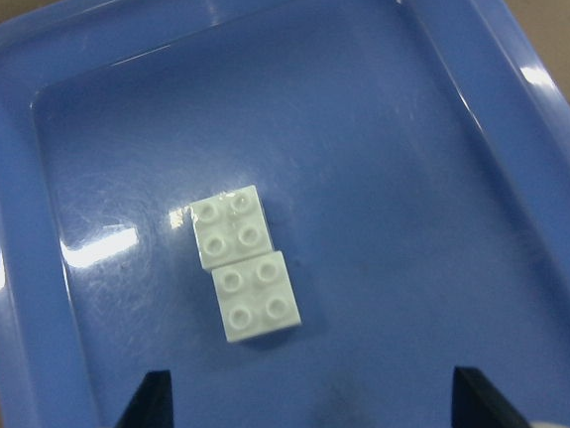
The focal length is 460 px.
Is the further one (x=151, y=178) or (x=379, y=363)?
(x=151, y=178)

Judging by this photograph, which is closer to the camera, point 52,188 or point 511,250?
point 511,250

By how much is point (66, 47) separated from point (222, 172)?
10.9cm

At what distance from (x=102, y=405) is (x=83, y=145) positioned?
0.432ft

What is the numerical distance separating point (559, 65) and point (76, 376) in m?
0.283

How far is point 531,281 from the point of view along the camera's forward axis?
20.6cm

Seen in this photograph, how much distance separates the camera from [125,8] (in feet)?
0.774

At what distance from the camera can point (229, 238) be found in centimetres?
20.3

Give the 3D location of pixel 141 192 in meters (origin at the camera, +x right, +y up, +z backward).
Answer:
(-0.074, 0.011, -0.234)

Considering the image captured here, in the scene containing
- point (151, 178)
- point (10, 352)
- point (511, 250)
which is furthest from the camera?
point (151, 178)

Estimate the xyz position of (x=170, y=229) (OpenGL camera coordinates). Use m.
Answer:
(-0.057, -0.008, -0.227)

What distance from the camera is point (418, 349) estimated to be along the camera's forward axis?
0.663 ft

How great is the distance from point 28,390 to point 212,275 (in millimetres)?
86

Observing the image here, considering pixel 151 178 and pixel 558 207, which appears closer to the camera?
pixel 558 207

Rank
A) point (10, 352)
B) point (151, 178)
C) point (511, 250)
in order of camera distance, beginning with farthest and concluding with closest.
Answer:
point (151, 178)
point (511, 250)
point (10, 352)

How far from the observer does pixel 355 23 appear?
253 millimetres

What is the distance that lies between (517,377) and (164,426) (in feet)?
0.485

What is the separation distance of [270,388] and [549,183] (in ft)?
0.498

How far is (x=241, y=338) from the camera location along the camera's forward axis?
192 mm

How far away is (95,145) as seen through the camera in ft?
0.802

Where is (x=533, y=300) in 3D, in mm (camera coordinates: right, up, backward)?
(110, -38, -204)

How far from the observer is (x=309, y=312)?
0.210 metres

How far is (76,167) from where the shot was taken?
0.242 m
